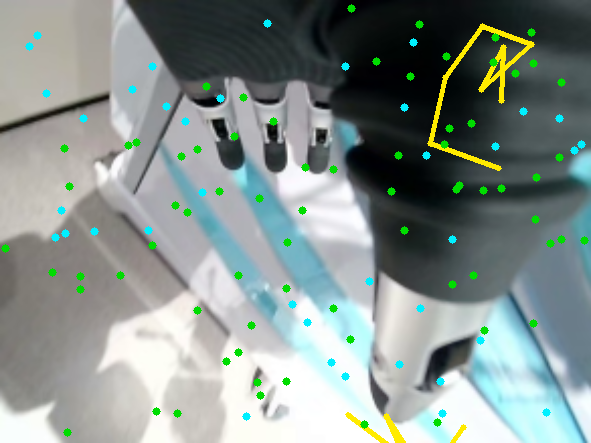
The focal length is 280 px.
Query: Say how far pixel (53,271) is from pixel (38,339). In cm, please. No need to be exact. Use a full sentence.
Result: A straight line from pixel (53,271) to pixel (38,339) would be 12 centimetres long.
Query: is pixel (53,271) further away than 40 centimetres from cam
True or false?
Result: true
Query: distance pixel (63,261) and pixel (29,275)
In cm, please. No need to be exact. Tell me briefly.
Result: Straight-line distance, pixel (63,261) to pixel (29,275): 5 centimetres.
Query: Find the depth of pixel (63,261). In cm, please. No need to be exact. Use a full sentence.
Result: Pixel (63,261) sits 53 centimetres from the camera.
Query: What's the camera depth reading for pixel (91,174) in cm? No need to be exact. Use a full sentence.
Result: Seen from the camera, pixel (91,174) lies at a depth of 57 centimetres.
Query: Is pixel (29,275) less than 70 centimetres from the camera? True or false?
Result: true
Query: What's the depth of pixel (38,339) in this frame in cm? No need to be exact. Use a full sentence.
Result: The distance between the camera and pixel (38,339) comes out to 50 centimetres.
